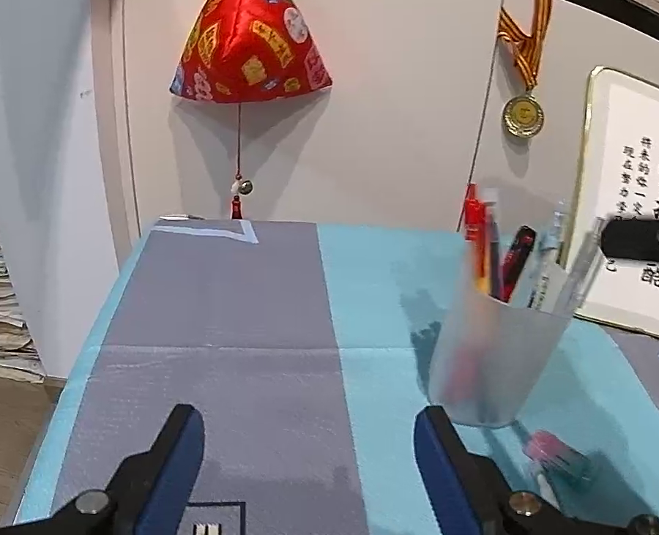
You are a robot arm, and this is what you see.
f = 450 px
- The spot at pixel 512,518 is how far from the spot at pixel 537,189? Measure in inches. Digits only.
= 27.8
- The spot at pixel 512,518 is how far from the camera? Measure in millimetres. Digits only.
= 67
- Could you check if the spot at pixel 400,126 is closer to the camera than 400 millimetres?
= nope
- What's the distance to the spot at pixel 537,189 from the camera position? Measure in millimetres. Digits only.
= 678
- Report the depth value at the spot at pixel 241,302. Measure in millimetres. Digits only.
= 340
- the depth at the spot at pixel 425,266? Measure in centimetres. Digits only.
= 41.6
